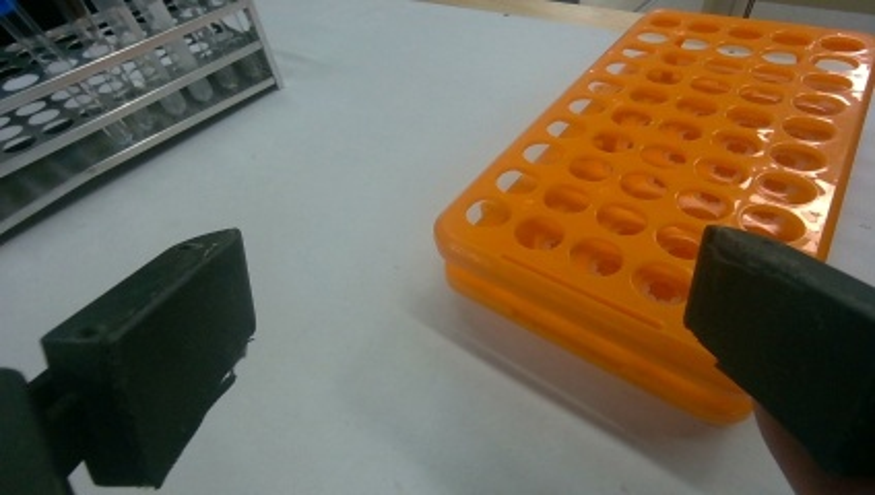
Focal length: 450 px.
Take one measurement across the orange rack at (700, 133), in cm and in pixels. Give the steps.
Physical size: about 12.3 cm
Edge pixels: (548, 112), (826, 247)
Apparent size = sqrt((826 - 548)^2 + (247 - 112)^2) = 309 px
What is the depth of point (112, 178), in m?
0.32
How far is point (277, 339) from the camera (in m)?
0.21
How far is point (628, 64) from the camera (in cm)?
24.7
